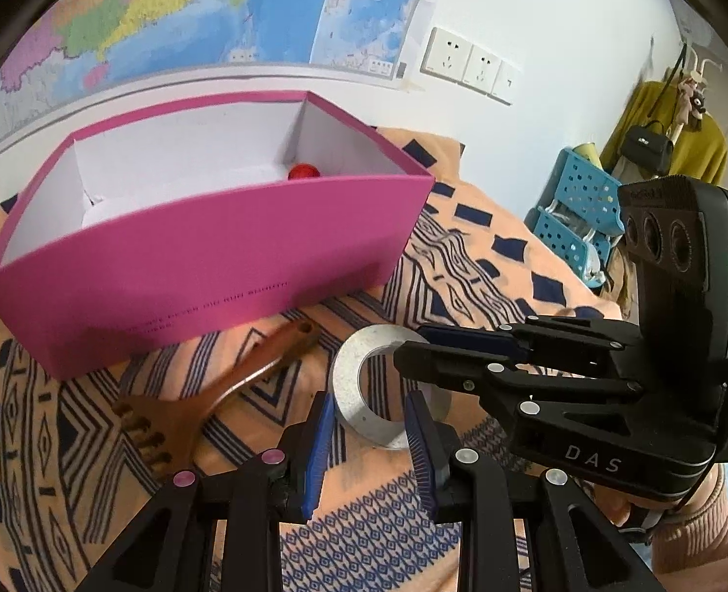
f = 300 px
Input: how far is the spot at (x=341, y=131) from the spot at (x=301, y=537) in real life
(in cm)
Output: Approx. 32.5 cm
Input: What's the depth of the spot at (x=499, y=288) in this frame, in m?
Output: Approx. 0.298 m
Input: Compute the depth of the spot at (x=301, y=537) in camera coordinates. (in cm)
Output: Approx. 11.4 cm
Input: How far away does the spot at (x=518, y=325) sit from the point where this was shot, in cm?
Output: Approx. 14.2 cm
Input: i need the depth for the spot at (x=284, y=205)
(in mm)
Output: Approx. 147 mm
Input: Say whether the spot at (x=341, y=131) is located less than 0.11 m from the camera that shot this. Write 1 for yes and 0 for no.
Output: 0
